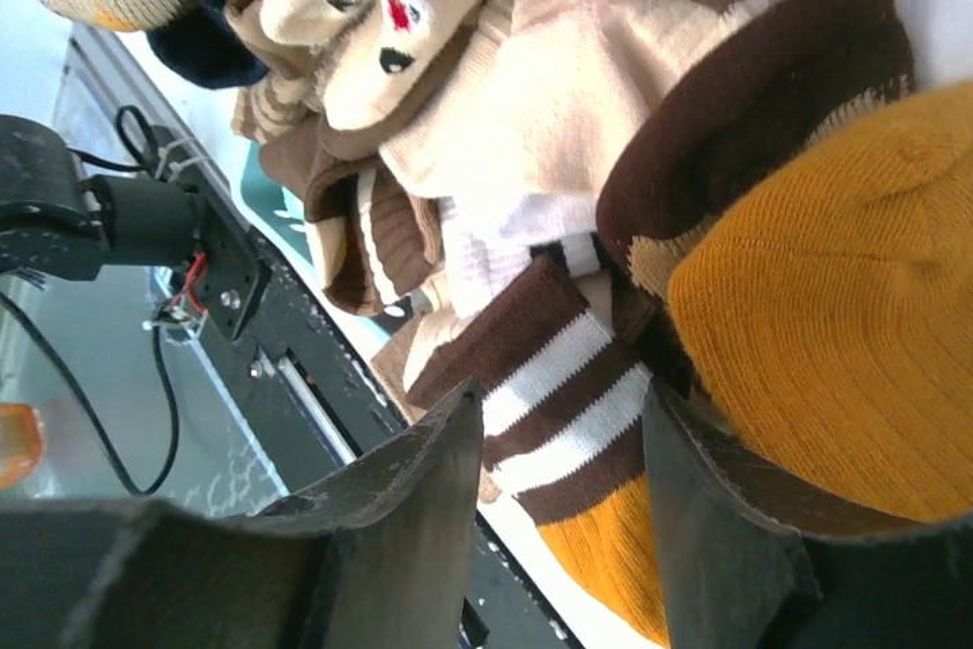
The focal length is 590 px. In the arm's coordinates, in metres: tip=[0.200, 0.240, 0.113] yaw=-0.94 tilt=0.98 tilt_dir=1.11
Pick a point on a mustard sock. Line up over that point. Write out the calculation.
Mustard sock: at (885, 296)
Where the gripper would land: (573, 388)
Error right in the image ≈ 0.073 m
Error up in the image ≈ 0.025 m
Image right, in the arm's axes = (cos(yaw), sin(yaw)) = (cos(-0.94), sin(-0.94)) = (0.590, -0.808)
Image up, in the arm's axes = (-sin(yaw), cos(yaw)) = (0.808, 0.590)
Move = error right * image right + error up * image up = 0.073 * (0.590, -0.808) + 0.025 * (0.808, 0.590) = (0.063, -0.044) m
New position = tip + move = (0.200, 0.240) + (0.063, -0.044) = (0.263, 0.196) m
Distance to move = sqrt(0.063^2 + (-0.044)^2) = 0.077 m
Already lined up (within 0.02 m)? 0.077 >= 0.02, so no
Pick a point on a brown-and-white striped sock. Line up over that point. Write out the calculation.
Brown-and-white striped sock: at (531, 338)
Where the gripper would land: (573, 388)
Error right in the image ≈ -0.011 m
Error up in the image ≈ 0.013 m
Image right, in the arm's axes = (cos(yaw), sin(yaw)) = (cos(-0.94), sin(-0.94)) = (0.590, -0.808)
Image up, in the arm's axes = (-sin(yaw), cos(yaw)) = (0.808, 0.590)
Move = error right * image right + error up * image up = -0.011 * (0.590, -0.808) + 0.013 * (0.808, 0.590) = (0.004, 0.017) m
New position = tip + move = (0.200, 0.240) + (0.004, 0.017) = (0.204, 0.257) m
Distance to move = sqrt(0.004^2 + 0.017^2) = 0.017 m
Already lined up (within 0.02 m)? 0.017 < 0.02, so yes
